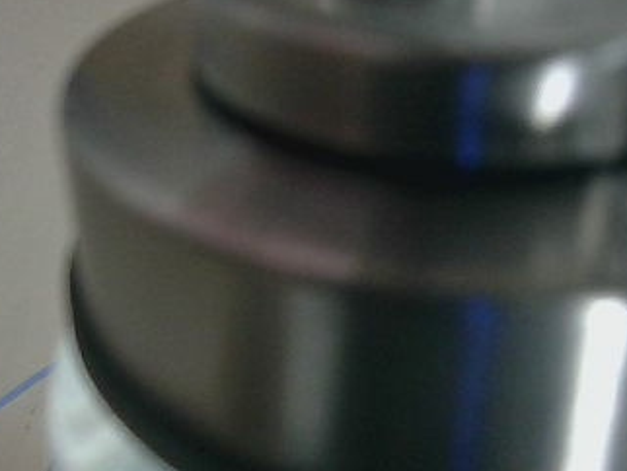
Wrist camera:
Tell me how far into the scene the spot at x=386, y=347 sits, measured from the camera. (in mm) 250
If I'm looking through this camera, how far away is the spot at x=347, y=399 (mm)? 252
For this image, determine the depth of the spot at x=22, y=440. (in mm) 630
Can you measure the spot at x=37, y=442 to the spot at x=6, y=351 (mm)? 178
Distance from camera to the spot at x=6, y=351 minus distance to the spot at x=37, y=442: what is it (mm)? -153
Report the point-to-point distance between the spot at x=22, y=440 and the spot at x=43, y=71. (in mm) 328
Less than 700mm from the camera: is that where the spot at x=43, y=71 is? Yes
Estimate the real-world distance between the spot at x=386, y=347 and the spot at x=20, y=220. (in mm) 265
